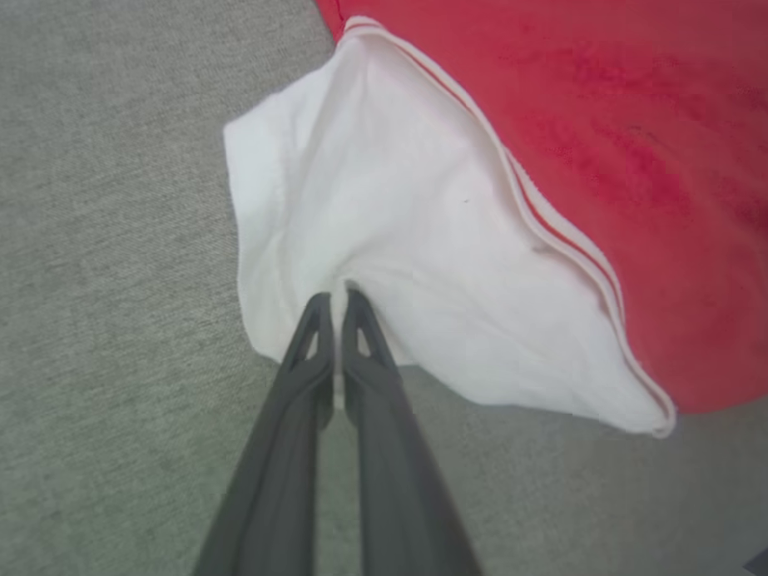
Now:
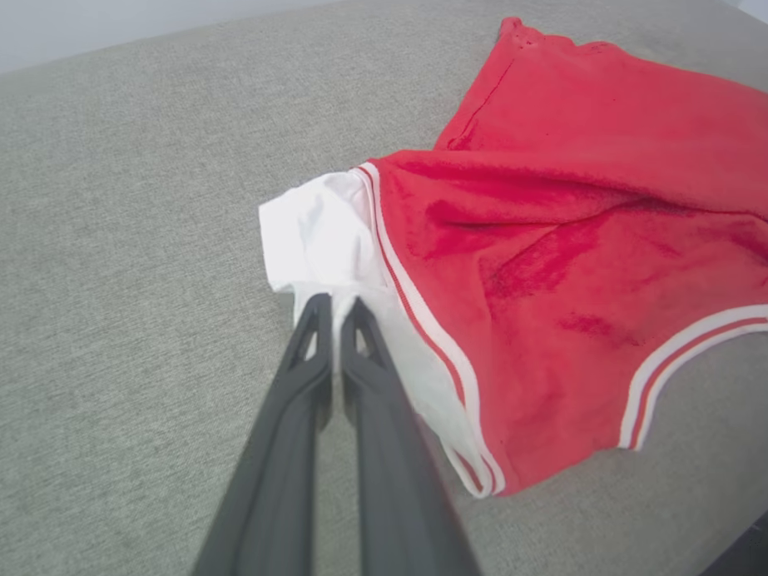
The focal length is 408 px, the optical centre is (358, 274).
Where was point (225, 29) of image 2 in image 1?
out of view
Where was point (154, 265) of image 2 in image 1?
[183, 94]
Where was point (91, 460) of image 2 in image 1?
[111, 355]
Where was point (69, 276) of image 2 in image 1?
[64, 104]
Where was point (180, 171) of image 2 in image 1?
out of view
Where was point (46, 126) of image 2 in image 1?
out of view
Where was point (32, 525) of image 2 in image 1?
[37, 436]
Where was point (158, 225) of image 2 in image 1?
[185, 39]
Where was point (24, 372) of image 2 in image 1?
[10, 233]
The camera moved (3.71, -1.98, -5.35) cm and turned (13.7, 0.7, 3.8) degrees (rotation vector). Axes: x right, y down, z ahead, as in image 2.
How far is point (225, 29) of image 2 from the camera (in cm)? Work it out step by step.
Match in image 1: out of view, so can't triangulate
Depth ≈ 34.8 cm
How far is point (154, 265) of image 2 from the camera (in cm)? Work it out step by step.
Match in image 1: (183, 94)
Lens distortion: small
With the camera's turn undone = (183, 94) rotated by (-13.7, -0.7, -3.8) degrees = (181, 212)
Disparity in y = 212 - 265 = -53 px
Pixels from centre = 212 - 274 = -62 px
Depth = (focal length * move down - pixels from centre * move ahead) / disparity = (408 * (-1.98) - (-62) * (-5.35)) / (-53) = (-807.84 - 331.7) / (-53) = -1139.54 / (-53) = 21.5 cm
